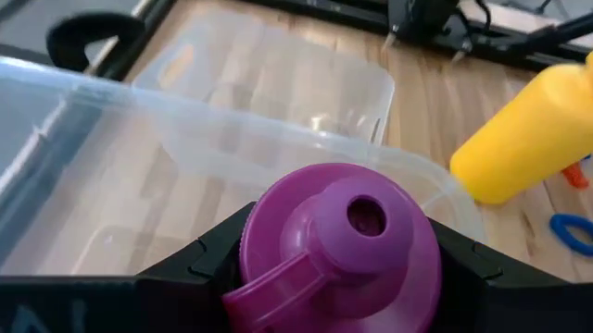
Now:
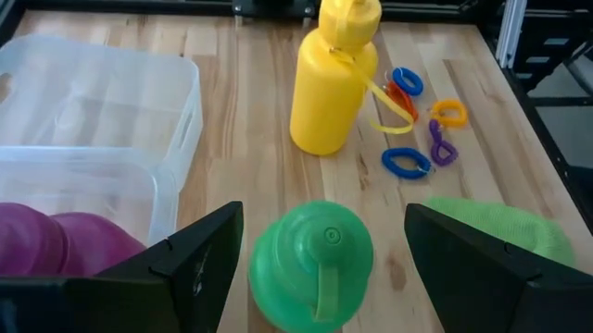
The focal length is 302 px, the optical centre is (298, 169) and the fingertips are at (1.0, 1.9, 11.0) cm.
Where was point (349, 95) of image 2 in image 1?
[582, 144]
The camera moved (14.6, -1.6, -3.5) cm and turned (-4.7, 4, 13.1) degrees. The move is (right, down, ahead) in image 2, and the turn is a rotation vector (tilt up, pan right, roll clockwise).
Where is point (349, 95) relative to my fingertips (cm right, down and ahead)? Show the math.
In image 1: (582, 144)
Lens distortion: small
With the camera's turn undone = (582, 144) rotated by (4.7, -4, -13.1) degrees = (534, 62)
Shift in x = 534 - 349 = 185 px
Pixels from centre = 534 - 298 = 236 px
Depth = (focal length × move right - pixels from centre × move ahead) / shift = (302 × 14.6 - 236 × (-3.5)) / 185 = (4409.2 - (-826)) / 185 = 5235.2 / 185 = 28.3 cm
Right of the camera = (x - centre x) × depth / focal length = (349 - 298) × 28.3 / 302 = 4.8 cm
Down from the camera = (y - centre y) × depth / focal length = (95 - 169) × 28.3 / 302 = -6.9 cm
Offset = (right, down, depth) - fingertips = (4.8, -6.9, 28.3) - (1.0, 1.9, 11.0) = (3.8, -8.8, 17.3) cm
Would the fingertips close on that exact spot? no
